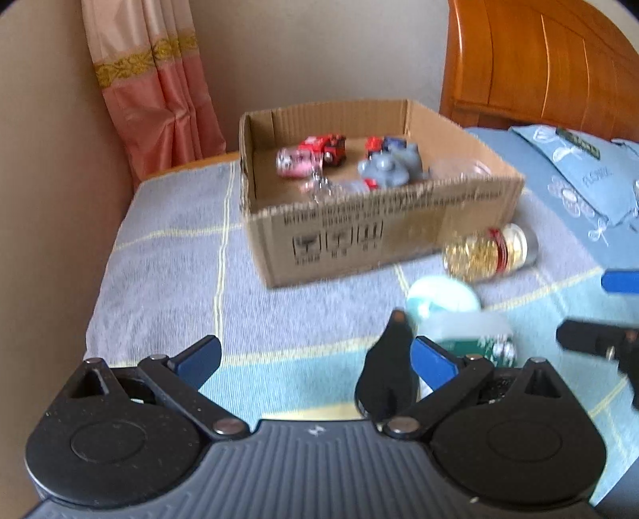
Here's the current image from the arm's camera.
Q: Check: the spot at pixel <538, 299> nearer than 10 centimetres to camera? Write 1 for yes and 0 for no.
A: 0
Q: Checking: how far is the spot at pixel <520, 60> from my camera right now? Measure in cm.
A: Approximately 56.0 centimetres.
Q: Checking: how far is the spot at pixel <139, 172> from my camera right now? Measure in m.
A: Approximately 0.601 metres.
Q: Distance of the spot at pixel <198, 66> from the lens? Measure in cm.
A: Approximately 54.7 centimetres.
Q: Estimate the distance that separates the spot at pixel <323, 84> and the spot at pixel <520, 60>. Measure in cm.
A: Approximately 63.2 centimetres.
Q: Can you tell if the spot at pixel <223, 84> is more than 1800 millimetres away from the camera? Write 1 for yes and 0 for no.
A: 0
